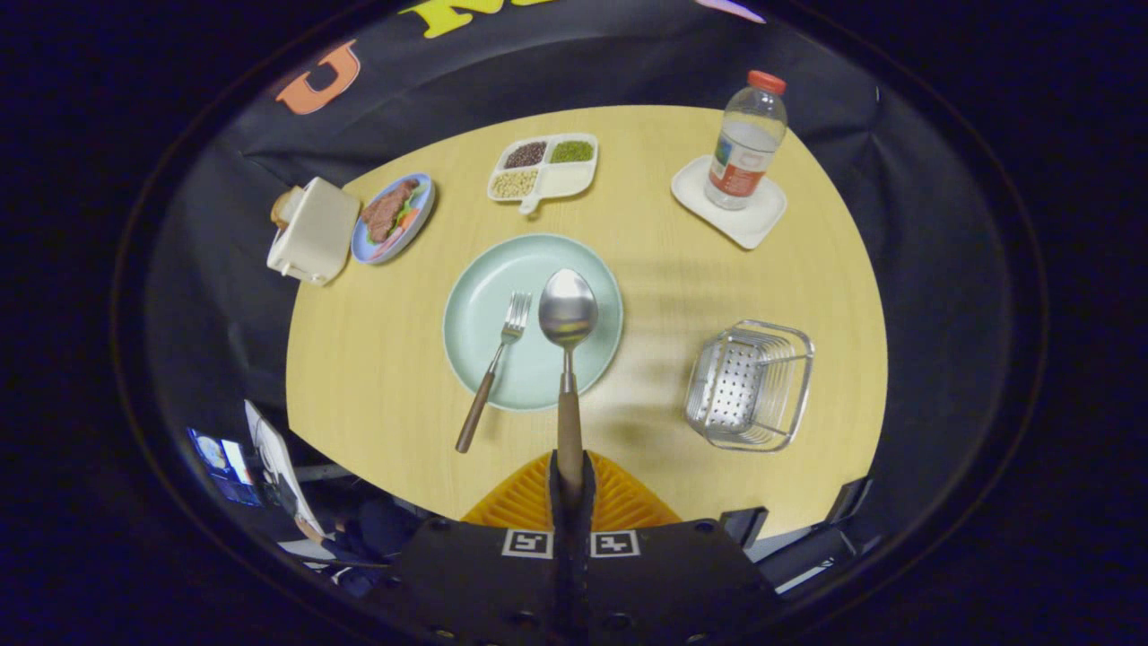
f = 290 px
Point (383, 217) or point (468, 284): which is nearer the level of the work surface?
Point (468, 284)
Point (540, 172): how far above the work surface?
1.7 centimeters
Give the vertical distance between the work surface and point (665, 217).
0.0 centimeters
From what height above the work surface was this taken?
28.6 centimeters
